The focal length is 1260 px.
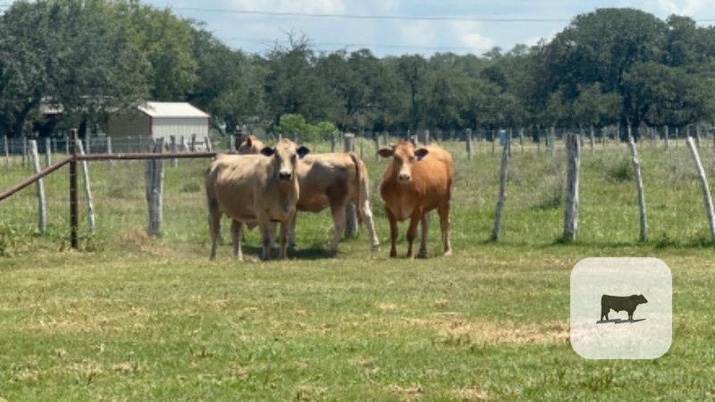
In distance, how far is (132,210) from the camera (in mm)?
23422

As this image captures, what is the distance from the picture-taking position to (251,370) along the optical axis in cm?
950

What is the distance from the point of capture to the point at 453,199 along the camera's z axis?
88.1 ft

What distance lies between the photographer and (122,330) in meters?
11.5

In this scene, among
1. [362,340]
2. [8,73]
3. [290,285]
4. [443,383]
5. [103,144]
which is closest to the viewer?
[443,383]

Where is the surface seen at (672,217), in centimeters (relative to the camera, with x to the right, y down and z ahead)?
(562, 29, 2250)

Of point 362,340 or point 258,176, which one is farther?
point 258,176

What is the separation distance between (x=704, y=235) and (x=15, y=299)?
11428mm

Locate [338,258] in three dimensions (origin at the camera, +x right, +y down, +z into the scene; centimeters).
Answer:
(-30, 90, 1975)

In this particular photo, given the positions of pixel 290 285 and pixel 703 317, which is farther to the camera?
pixel 290 285

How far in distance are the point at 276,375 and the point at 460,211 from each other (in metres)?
15.1

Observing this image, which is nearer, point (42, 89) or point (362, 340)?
point (362, 340)

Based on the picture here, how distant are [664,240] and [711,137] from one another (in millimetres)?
48461

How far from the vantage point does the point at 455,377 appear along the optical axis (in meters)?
9.16

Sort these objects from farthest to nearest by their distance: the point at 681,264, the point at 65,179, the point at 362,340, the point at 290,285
the point at 65,179 > the point at 681,264 > the point at 290,285 > the point at 362,340

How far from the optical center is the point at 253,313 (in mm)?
12406

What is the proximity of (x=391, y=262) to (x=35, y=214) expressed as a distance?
7951 millimetres

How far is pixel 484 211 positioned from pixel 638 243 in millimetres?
4113

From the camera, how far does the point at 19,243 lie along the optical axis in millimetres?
19375

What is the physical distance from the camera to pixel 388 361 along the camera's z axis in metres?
9.81

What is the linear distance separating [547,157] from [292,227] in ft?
67.1

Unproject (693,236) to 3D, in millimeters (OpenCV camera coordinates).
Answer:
(5468, 574, 20469)

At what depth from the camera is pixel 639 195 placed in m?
20.8
